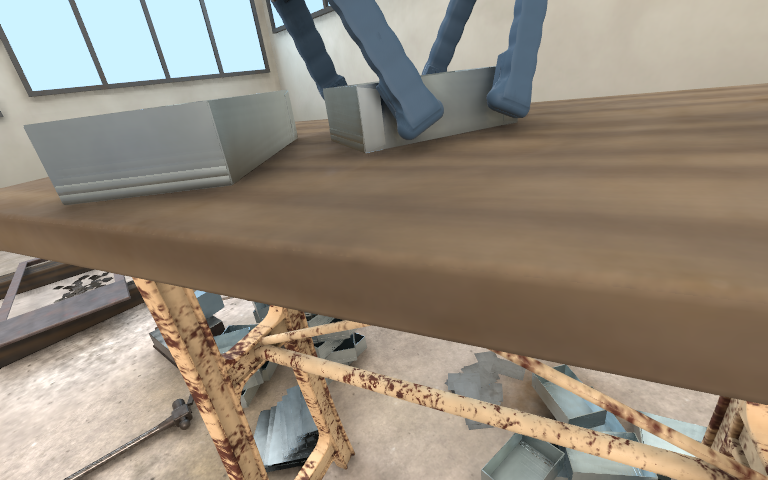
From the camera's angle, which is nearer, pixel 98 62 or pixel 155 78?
pixel 98 62

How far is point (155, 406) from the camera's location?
1.04m

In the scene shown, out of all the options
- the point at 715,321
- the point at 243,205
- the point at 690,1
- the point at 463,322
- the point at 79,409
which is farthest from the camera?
the point at 690,1

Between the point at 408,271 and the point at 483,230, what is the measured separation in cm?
2.9

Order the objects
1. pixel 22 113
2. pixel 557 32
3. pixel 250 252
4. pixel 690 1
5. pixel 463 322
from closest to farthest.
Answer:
pixel 463 322 → pixel 250 252 → pixel 690 1 → pixel 557 32 → pixel 22 113

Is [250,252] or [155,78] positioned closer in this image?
[250,252]

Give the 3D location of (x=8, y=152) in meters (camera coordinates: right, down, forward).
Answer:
(-2.504, -0.584, 2.412)

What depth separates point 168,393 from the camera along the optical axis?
107.7 cm

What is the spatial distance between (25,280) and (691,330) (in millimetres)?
2577

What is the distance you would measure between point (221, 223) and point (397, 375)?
3.178ft

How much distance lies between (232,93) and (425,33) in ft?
6.49

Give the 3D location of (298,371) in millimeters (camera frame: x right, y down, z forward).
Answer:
(-151, 232, 638)

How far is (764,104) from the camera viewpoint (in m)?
0.25

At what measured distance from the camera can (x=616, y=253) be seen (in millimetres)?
94

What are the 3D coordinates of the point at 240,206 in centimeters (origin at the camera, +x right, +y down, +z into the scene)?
(-6.9, -1.6, 17.5)

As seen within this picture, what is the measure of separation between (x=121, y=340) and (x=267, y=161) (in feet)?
4.81

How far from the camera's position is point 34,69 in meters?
2.40

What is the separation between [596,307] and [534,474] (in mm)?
789

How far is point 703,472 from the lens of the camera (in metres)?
0.31

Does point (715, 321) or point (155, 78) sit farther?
point (155, 78)

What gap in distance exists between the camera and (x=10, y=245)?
235 mm

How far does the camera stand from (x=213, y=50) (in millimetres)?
3035

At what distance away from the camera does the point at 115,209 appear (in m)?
0.20
